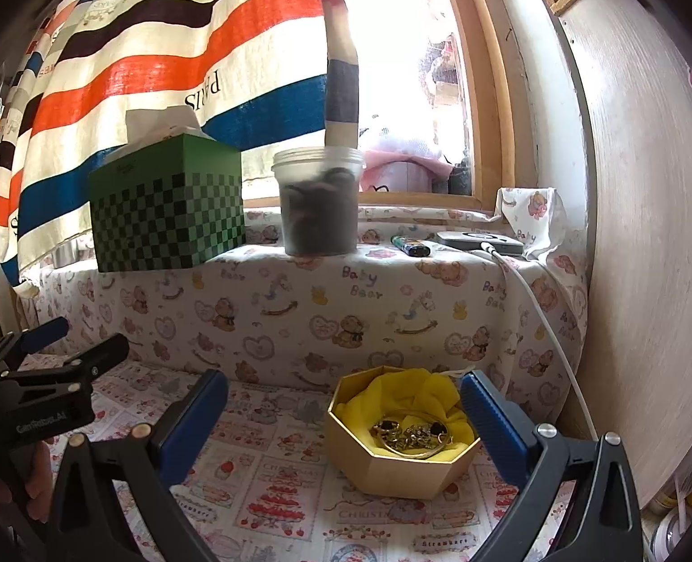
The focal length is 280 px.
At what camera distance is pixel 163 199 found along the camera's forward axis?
0.703 ft

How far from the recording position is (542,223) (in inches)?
9.94

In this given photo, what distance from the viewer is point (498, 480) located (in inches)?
5.99

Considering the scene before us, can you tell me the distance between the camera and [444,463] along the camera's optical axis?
0.427 feet

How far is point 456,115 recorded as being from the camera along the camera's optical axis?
1.251 feet

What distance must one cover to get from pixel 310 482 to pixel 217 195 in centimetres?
29.1

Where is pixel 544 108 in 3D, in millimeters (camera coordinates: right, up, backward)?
(272, 241, -247)

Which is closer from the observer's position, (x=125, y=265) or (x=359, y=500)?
(x=359, y=500)

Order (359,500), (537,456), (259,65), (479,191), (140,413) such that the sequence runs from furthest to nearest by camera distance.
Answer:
(479,191) → (259,65) → (140,413) → (359,500) → (537,456)

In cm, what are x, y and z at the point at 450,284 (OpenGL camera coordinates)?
(9.3, -0.2, -23.3)

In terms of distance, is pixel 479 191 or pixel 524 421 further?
pixel 479 191

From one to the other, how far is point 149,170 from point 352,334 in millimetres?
263

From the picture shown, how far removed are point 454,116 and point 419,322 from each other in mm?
368

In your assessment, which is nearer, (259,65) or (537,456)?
(537,456)

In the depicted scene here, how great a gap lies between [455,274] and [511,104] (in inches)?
11.25

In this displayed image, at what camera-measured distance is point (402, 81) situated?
1.237 ft

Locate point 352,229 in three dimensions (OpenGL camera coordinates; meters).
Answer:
(0.007, 0.051, -0.274)

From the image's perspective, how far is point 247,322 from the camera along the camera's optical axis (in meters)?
0.266

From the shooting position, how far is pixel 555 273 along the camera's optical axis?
0.691ft

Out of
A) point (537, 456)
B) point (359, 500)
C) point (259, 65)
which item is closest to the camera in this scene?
point (537, 456)

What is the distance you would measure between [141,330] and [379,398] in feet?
1.010

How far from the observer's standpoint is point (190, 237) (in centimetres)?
22.9

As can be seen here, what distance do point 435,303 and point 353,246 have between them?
100 millimetres
